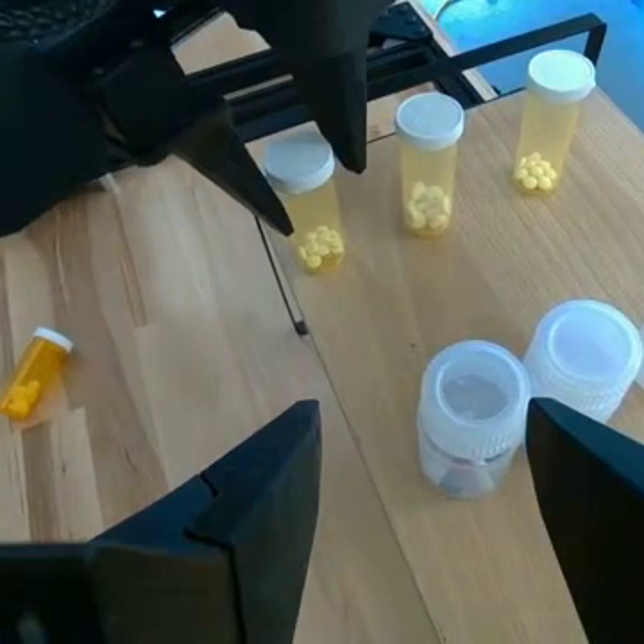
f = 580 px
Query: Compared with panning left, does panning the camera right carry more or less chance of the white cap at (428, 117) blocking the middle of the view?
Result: More
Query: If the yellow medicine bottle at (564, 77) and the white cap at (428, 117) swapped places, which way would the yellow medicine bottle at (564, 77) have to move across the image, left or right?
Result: Left
